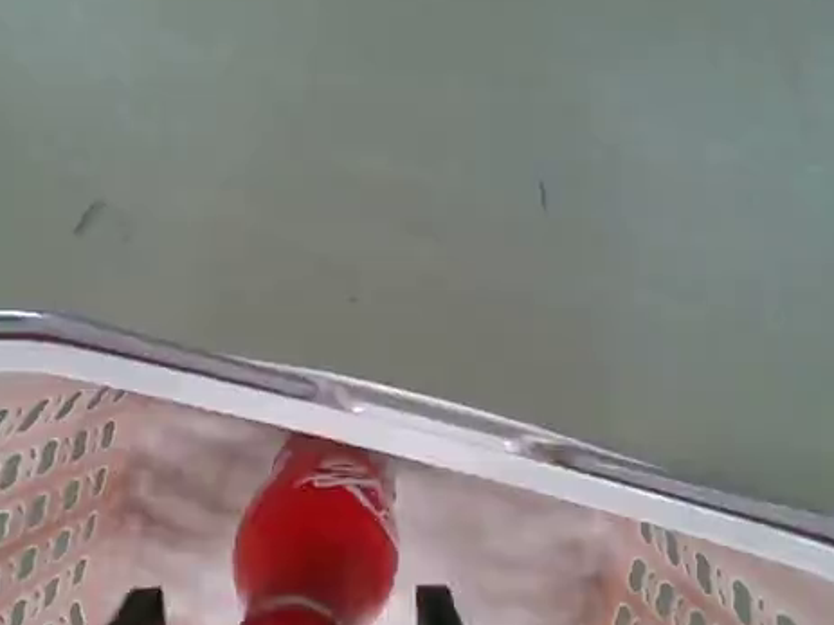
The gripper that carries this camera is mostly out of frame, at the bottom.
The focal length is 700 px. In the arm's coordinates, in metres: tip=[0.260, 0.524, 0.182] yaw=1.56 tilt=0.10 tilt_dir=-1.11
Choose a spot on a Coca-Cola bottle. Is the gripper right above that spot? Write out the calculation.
Coca-Cola bottle: at (305, 579)
Spot straight below the gripper: (299, 595)
Error right in the image ≈ -0.001 m
Error up in the image ≈ -0.003 m
Image right, in the arm's axes = (cos(yaw), sin(yaw)) = (cos(1.56), sin(1.56)) = (0.011, 1.000)
Image up, in the arm's axes = (-sin(yaw), cos(yaw)) = (-1.000, 0.011)
Move = error right × image right + error up × image up = -0.001 × (0.011, 1.000) + (-0.003) × (-1.000, 0.011) = (0.003, -0.001) m
Goal = tip + move = (0.260, 0.524) + (0.003, -0.001) = (0.263, 0.523) m
Distance to move = √(0.003² + (-0.001)²) = 0.003 m
Lined up (within 0.02 m)? 0.003 < 0.02, so yes
